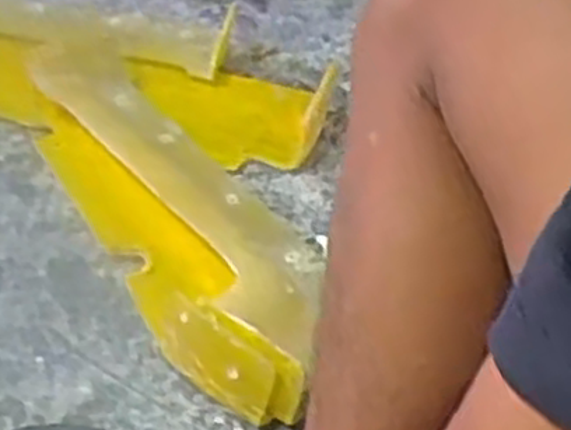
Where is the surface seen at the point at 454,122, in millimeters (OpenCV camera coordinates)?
(85, -46, 523)

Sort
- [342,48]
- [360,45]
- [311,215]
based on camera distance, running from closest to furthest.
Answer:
1. [360,45]
2. [311,215]
3. [342,48]

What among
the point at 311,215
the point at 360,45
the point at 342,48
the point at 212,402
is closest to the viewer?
the point at 360,45

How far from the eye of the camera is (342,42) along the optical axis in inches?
46.67

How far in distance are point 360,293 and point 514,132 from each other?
0.114m

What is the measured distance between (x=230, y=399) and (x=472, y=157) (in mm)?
315

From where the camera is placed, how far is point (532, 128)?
530 millimetres

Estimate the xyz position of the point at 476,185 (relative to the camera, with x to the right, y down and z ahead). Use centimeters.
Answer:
(9.9, -1.5, 53.7)

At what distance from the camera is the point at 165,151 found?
98.9 cm

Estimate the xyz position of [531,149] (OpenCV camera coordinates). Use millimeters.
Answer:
(126, -33, 532)

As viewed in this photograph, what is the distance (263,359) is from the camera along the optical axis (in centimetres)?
72.9

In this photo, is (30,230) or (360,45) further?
(30,230)

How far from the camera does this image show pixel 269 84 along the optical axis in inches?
43.20

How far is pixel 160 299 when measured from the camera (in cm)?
84.6

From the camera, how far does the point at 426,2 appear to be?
493mm

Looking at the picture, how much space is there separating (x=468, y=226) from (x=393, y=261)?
0.045m

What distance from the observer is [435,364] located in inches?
20.99

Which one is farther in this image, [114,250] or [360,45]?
[114,250]

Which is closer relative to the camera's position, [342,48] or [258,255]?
[258,255]

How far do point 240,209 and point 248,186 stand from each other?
0.174 feet

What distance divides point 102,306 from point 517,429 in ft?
1.741

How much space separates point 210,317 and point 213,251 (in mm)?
124

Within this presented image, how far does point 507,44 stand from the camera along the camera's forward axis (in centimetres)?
51.0
